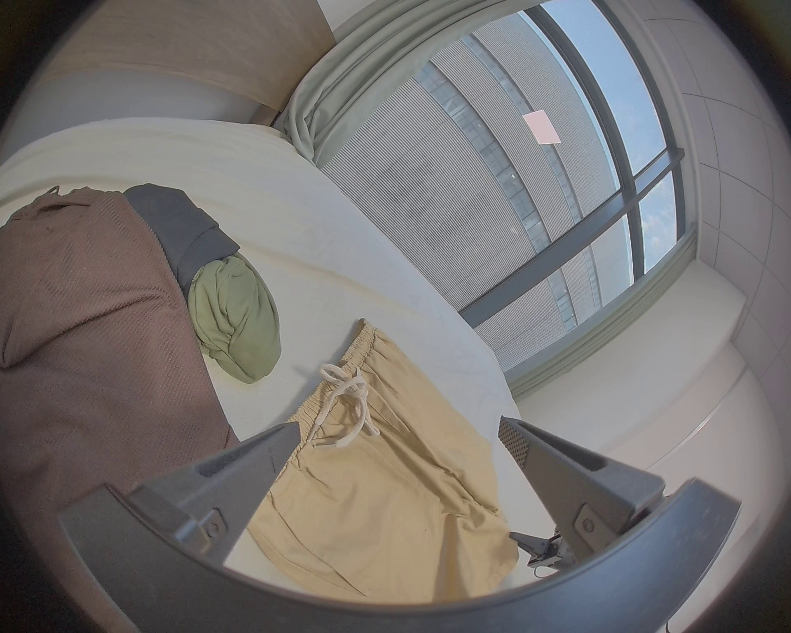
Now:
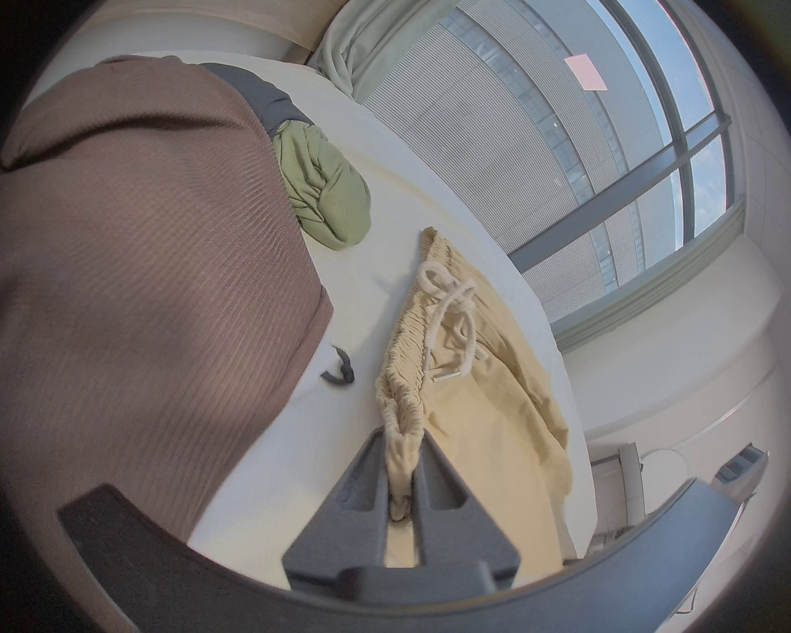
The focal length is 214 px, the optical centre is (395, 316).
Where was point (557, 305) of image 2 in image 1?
[517, 349]
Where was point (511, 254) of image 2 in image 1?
[467, 307]
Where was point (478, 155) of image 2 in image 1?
[436, 212]
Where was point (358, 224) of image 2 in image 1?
[265, 362]
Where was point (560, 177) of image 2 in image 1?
[516, 225]
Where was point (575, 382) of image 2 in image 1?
[541, 420]
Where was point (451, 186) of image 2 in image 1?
[409, 242]
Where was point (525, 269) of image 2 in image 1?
[482, 321]
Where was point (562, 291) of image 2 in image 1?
[522, 336]
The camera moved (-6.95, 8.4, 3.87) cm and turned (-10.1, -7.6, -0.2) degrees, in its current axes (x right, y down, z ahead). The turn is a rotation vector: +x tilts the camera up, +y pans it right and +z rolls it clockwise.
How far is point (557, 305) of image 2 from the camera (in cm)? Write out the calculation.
Match in image 1: (517, 349)
Lens distortion: too large to triangulate
Depth by eye ≈ 146.9 cm
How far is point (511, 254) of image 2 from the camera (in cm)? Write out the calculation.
Match in image 1: (467, 307)
Lens distortion: too large to triangulate
Depth by eye ≈ 132.7 cm
